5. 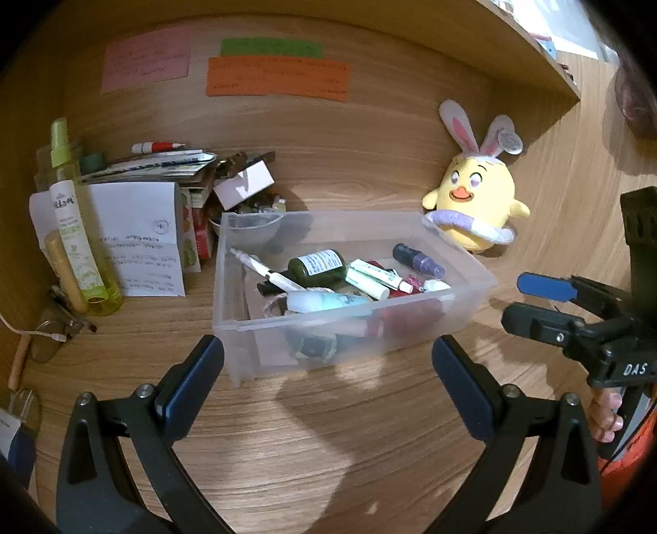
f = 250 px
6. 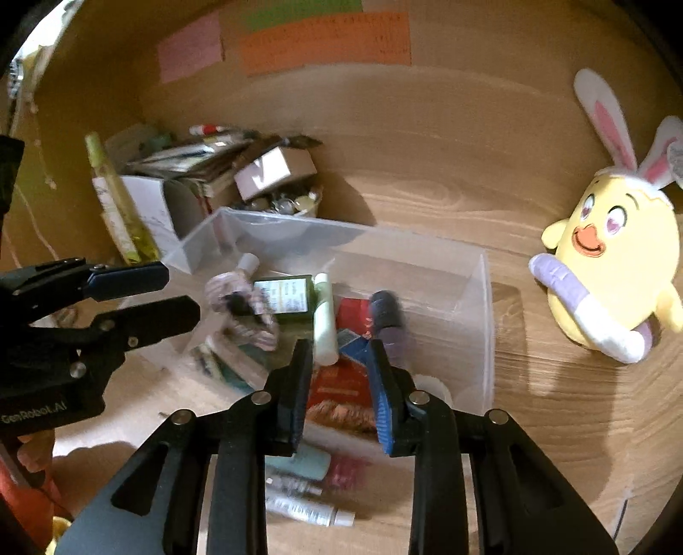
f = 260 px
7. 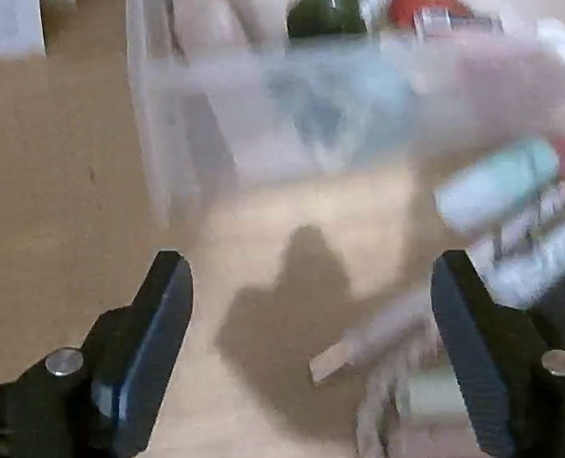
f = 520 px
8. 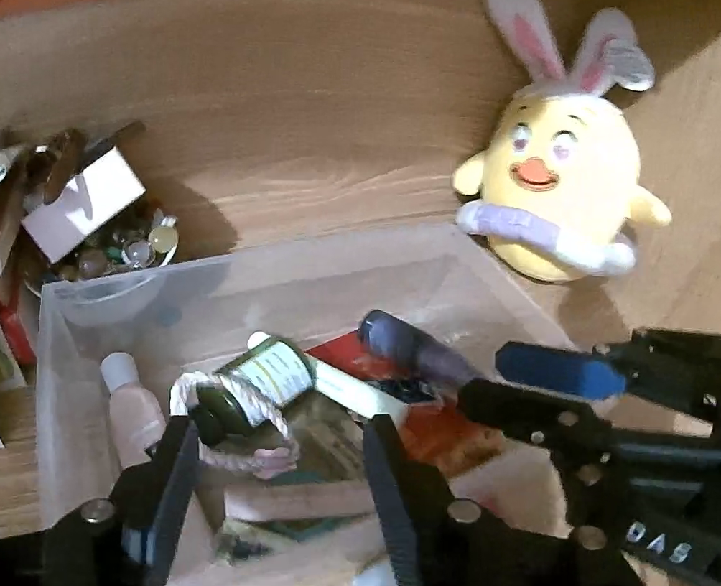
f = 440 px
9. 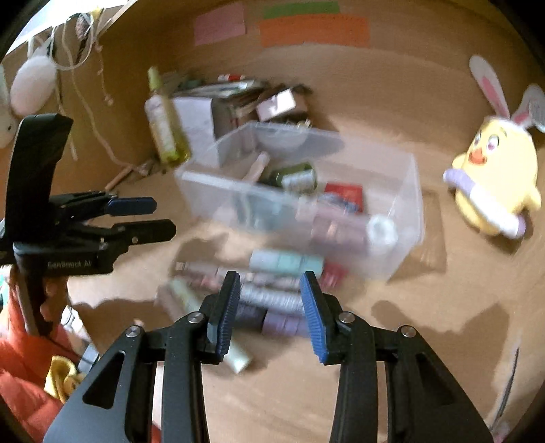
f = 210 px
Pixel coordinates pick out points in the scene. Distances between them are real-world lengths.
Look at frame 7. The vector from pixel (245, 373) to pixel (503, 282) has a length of 4.1 inches.
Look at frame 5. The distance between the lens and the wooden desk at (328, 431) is 6.3 inches.
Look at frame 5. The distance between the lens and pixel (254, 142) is 12.9 inches.
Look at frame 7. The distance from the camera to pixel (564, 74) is 7.6 inches.
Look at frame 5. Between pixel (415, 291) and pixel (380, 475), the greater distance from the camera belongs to pixel (415, 291).
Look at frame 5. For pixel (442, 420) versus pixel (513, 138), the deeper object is pixel (513, 138).
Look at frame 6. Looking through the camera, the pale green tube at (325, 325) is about 7.9 inches away.
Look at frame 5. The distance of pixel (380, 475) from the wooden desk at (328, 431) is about 2.1 inches.
